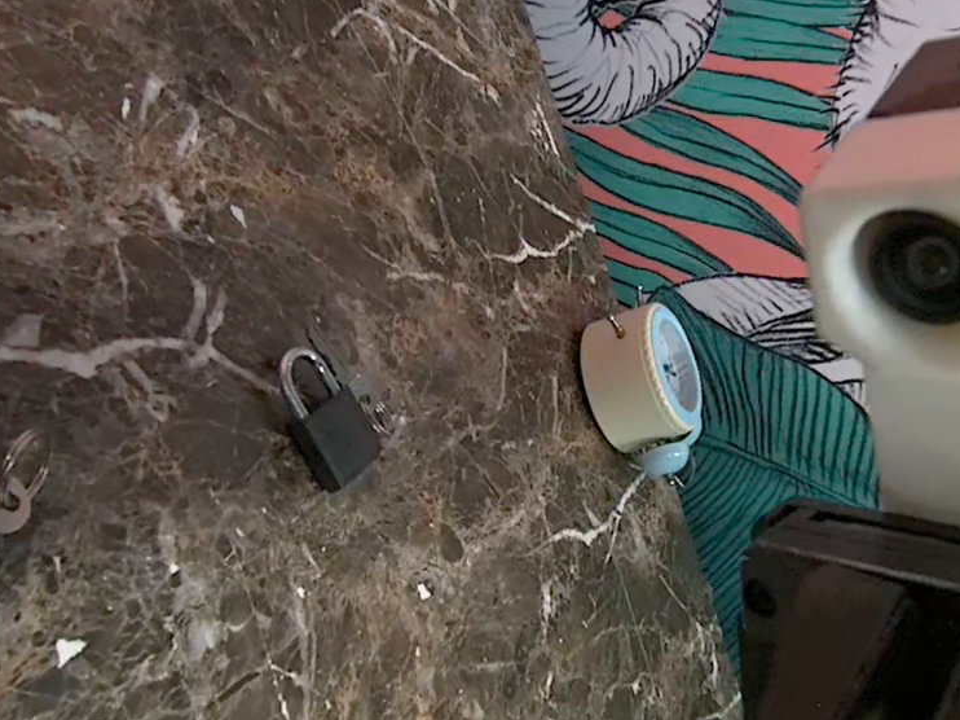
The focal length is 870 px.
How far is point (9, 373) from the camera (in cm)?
23.9
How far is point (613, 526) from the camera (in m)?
0.543
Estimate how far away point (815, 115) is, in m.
0.669
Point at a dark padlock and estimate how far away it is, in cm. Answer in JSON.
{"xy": [327, 429], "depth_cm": 32.6}
